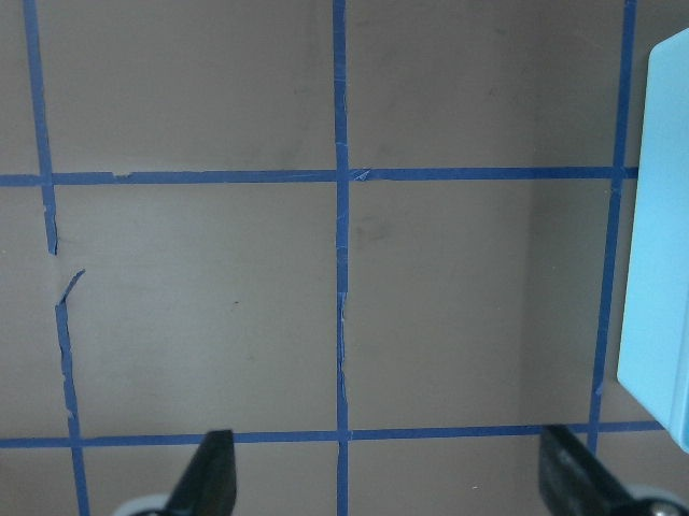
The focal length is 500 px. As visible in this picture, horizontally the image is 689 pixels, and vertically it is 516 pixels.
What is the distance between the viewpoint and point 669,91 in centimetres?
38.7

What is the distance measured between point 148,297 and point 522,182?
1.113 ft

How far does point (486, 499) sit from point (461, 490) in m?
0.027

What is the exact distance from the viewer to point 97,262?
16.94 inches

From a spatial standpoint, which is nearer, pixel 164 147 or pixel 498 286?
pixel 164 147

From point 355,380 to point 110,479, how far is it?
251 mm

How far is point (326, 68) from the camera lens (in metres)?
0.406

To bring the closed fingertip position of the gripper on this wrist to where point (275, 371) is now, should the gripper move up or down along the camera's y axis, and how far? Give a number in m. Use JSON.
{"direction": "down", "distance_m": 0.045}

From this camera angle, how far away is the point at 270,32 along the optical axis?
0.399 meters

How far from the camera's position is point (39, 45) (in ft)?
1.298

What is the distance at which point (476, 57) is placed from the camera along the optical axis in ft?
1.340

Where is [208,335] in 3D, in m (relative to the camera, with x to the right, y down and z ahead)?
(-0.123, 0.069, 0.446)

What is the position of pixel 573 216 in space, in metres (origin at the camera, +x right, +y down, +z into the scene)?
(0.197, -0.036, 0.437)

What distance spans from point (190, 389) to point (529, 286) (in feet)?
1.048

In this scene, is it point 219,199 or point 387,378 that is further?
point 387,378

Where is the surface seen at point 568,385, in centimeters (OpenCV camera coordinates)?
(20.7, 11.9, 46.7)

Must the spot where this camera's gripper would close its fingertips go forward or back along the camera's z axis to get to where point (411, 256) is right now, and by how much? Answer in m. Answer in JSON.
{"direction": "forward", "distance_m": 0.278}

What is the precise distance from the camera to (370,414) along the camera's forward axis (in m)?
0.466

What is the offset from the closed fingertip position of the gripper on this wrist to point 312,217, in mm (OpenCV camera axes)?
(-41, -92, 269)

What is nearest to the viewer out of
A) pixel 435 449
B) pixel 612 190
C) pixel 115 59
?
pixel 115 59

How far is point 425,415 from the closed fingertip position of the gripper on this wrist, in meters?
0.326

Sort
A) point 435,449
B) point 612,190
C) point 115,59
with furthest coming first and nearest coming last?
point 435,449 → point 612,190 → point 115,59

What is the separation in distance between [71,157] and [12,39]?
100mm

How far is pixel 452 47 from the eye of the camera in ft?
1.333

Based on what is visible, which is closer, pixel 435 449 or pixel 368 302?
pixel 368 302

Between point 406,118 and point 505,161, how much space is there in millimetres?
92

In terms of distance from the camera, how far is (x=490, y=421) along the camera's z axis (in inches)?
18.56
